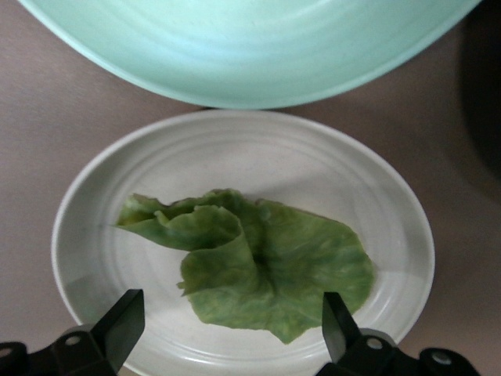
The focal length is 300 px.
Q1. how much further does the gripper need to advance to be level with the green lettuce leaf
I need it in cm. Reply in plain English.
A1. The green lettuce leaf is 0.8 cm ahead.

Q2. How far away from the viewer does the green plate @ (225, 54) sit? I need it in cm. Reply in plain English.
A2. Roughly 12.0 cm from the viewpoint.

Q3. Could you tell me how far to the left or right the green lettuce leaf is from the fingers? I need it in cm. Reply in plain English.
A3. My estimate is 1.5 cm to the right.

